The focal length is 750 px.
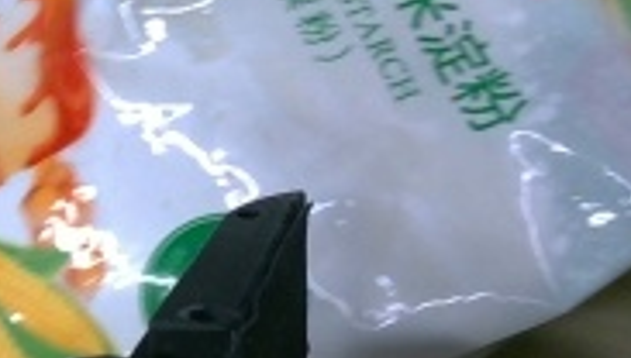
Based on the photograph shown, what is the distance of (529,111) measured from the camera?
128 mm

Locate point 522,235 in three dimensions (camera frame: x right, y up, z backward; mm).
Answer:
(34, -9, -121)

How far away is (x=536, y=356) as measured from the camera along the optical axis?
13.7 cm

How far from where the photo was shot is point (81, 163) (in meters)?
0.130

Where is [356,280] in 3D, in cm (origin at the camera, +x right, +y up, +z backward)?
(0.7, -1.7, -12.3)

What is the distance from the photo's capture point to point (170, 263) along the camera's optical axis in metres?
0.120

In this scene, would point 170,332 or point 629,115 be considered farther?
point 629,115

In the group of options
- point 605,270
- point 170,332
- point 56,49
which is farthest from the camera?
point 56,49

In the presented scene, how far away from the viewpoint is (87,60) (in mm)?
137

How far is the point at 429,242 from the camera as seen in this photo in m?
0.123

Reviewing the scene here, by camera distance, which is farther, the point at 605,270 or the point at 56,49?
the point at 56,49

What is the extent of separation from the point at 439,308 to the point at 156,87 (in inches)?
2.38

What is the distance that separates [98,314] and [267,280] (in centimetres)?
5.3

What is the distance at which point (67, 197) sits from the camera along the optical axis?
12.8cm

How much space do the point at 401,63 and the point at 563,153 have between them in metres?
0.033

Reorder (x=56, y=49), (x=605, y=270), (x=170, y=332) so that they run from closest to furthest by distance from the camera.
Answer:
(x=170, y=332), (x=605, y=270), (x=56, y=49)

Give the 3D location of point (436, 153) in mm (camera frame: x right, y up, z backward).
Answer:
(21, 4, -128)

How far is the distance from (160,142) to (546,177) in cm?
6.5

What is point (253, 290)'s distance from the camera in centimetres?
7.5

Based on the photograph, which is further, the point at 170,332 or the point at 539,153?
the point at 539,153

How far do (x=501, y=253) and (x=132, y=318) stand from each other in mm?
59

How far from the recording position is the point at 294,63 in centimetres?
13.3
